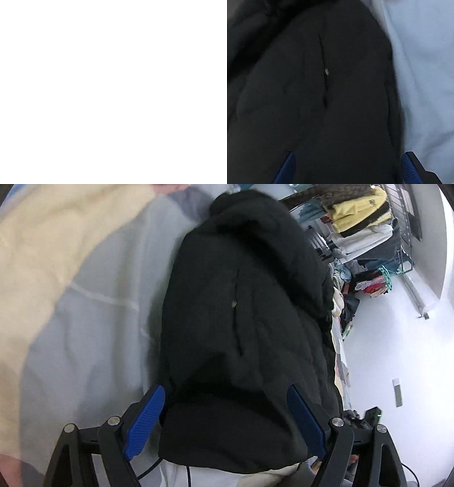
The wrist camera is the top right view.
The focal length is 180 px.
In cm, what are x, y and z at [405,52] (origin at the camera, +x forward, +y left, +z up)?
(18.6, -7.1, 4.4)

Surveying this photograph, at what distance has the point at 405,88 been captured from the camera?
166 mm

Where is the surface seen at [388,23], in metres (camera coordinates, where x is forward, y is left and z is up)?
(0.198, -0.055, 0.081)

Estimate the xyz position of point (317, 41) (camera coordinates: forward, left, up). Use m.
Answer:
(0.264, 0.034, 0.076)

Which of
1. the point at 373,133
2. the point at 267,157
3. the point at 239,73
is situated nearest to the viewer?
the point at 373,133

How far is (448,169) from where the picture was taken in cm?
12.1

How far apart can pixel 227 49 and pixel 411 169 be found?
1.429 ft

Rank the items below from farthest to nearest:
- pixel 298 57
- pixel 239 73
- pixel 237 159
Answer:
pixel 239 73, pixel 298 57, pixel 237 159

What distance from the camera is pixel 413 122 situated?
15.3 centimetres

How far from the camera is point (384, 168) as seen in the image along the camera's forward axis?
0.12m

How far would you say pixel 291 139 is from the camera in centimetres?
18.2

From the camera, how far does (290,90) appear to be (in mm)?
233

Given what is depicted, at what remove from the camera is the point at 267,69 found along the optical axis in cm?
31.1

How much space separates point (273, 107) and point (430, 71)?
0.644 feet

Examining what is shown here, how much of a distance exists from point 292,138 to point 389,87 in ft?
0.36

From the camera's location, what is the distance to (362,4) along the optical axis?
21.8 centimetres

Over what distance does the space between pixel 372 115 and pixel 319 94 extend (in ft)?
0.25

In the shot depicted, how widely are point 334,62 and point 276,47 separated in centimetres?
17.5

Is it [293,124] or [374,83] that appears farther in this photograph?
[293,124]

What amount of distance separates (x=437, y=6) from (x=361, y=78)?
0.486 feet

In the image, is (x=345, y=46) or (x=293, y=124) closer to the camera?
(x=293, y=124)

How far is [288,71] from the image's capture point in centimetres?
26.5

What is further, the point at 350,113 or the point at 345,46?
the point at 345,46
